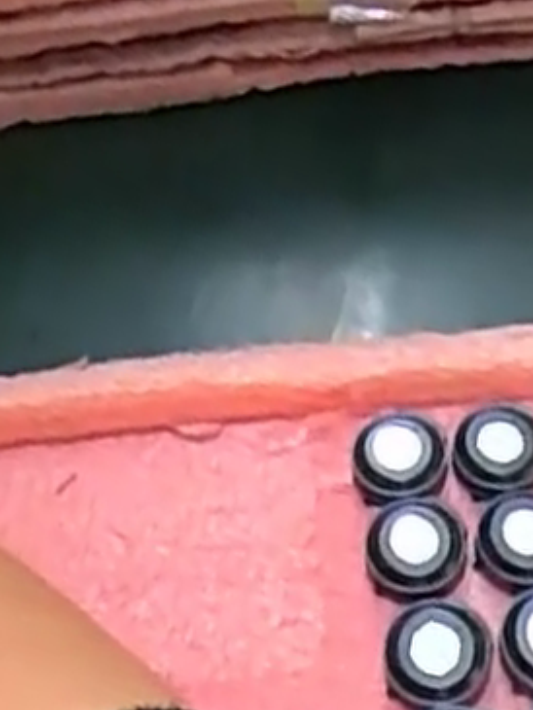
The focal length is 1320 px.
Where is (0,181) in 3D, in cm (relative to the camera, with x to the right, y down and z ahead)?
(-11.2, -7.3, 55.6)

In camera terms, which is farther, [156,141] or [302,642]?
[156,141]

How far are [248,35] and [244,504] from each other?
0.186 m

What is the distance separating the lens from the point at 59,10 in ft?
1.569

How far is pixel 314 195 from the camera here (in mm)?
548

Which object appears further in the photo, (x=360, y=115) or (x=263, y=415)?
(x=360, y=115)

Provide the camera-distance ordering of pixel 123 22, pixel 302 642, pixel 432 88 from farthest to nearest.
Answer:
1. pixel 432 88
2. pixel 123 22
3. pixel 302 642

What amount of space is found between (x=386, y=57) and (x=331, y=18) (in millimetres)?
49

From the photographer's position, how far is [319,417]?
0.433m

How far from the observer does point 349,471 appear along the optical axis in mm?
421

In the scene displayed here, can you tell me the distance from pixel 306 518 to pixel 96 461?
7.2 centimetres

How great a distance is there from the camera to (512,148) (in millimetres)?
539

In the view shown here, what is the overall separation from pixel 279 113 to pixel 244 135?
0.68 inches

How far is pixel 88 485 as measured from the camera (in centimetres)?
43.2

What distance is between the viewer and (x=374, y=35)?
496 millimetres

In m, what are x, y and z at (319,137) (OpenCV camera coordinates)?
(0.022, -0.090, 0.542)

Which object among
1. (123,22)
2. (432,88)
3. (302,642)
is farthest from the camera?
(432,88)

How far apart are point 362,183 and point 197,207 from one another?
0.231 ft

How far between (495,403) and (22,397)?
0.153 metres

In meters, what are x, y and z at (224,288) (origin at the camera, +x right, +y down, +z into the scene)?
(-0.018, -0.028, 0.562)

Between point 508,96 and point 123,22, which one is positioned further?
point 508,96

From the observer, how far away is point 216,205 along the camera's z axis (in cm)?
55.2

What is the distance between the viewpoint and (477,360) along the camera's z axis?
0.426 metres
